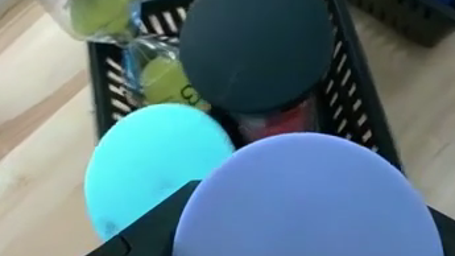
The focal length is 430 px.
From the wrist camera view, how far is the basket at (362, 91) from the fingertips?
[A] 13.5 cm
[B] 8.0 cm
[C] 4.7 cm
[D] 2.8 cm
[B]
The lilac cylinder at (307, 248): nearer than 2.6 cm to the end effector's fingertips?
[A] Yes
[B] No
[B]
